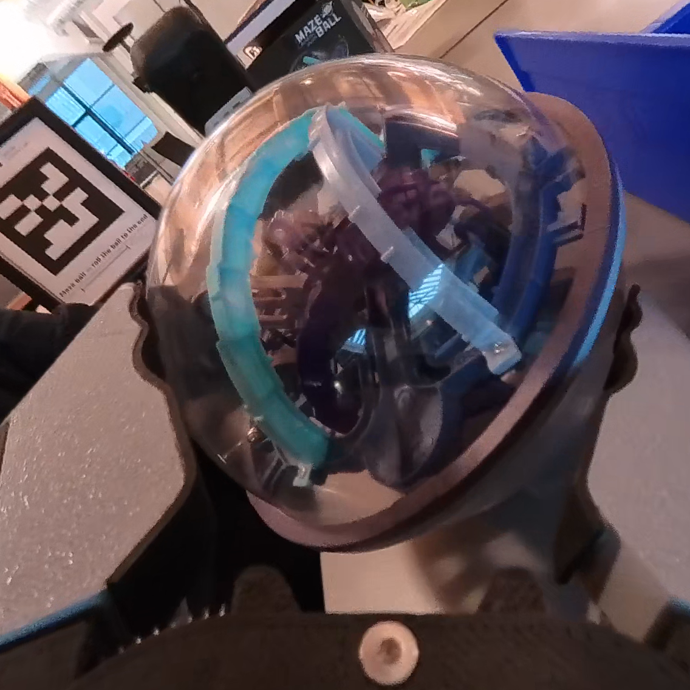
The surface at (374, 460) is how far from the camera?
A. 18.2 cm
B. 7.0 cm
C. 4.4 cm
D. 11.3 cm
D
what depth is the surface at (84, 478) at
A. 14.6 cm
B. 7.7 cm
B
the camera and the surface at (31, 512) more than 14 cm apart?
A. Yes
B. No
B
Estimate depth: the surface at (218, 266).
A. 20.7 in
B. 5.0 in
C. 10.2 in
B
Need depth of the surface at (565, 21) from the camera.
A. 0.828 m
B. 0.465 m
B
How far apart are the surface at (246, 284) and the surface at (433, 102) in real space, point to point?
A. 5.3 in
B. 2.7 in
B
